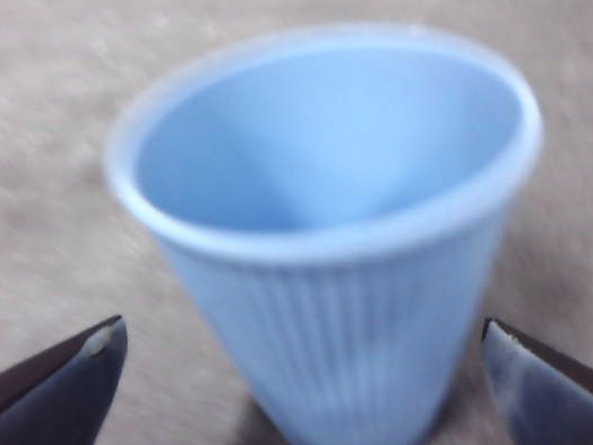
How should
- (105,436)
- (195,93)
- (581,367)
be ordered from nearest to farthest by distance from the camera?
(581,367) < (195,93) < (105,436)

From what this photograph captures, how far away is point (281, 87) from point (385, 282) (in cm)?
7.3

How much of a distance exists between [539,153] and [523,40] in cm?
13.8

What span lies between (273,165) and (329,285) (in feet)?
0.246

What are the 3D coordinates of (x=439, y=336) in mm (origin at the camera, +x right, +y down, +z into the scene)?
(30, 24, 105)

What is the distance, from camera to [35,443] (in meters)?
0.093

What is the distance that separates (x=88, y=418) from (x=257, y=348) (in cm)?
4.3

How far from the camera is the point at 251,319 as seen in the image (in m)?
0.090

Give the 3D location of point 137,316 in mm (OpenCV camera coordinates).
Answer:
(-67, 40, 215)

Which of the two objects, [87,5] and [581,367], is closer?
[581,367]

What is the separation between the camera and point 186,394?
18.3 centimetres

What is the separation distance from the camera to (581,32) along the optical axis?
0.350 metres

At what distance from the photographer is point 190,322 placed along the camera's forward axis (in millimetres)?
209

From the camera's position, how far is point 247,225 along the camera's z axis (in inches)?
5.94

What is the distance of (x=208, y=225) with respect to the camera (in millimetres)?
134

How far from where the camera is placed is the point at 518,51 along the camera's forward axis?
13.44 inches

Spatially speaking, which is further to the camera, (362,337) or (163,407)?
(163,407)

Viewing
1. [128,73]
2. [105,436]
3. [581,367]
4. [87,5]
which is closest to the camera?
[581,367]

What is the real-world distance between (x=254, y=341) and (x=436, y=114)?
2.73 inches

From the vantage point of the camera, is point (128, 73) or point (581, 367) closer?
point (581, 367)

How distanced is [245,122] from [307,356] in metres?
0.068

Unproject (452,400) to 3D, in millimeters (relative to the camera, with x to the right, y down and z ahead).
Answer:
(51, 58, 165)

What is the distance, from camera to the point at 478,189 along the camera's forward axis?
93 millimetres
